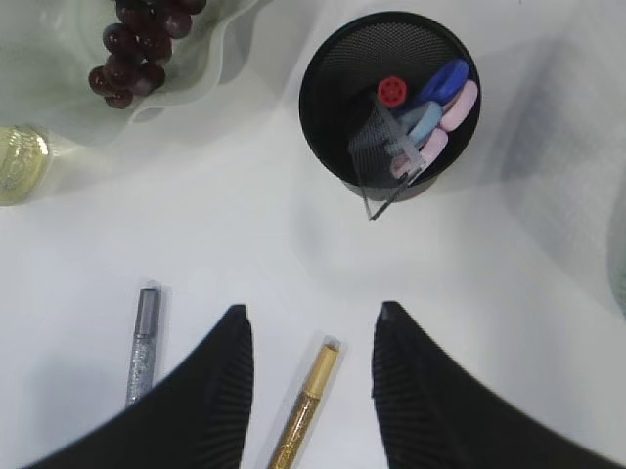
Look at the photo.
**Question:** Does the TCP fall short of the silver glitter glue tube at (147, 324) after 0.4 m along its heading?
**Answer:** No

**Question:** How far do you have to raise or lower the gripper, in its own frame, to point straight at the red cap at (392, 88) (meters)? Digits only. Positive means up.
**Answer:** +0.039

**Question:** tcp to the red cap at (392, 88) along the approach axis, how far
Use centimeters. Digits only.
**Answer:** 10.1

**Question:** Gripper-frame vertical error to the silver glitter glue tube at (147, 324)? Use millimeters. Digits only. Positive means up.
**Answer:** -132

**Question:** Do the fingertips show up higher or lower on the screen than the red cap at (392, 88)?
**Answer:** Lower

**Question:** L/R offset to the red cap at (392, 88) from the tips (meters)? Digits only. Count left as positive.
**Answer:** -0.036

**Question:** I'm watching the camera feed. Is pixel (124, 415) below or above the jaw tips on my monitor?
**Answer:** Below

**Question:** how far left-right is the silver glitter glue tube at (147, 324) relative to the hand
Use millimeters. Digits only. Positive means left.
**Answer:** +109

